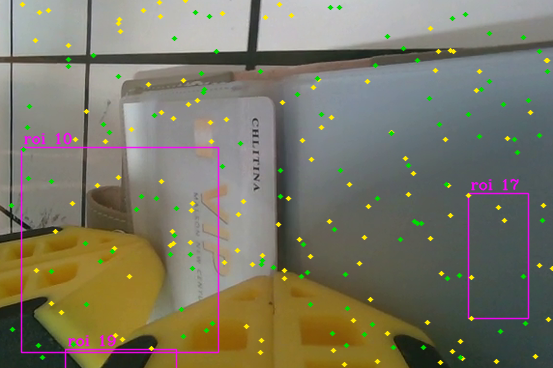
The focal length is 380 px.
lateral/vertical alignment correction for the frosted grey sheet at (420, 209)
Right by 0.029 m; up by 0.028 m.

